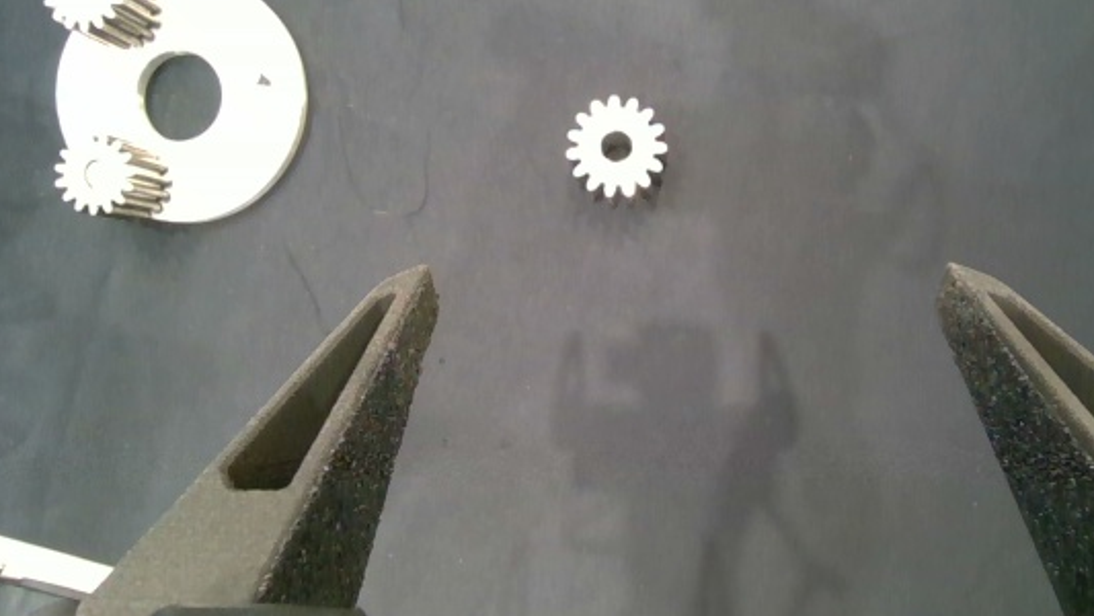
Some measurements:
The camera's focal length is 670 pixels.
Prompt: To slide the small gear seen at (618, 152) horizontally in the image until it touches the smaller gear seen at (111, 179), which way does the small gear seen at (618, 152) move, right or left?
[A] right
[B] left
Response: [B]

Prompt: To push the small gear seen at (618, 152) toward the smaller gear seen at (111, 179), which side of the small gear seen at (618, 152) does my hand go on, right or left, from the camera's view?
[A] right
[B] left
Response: [A]

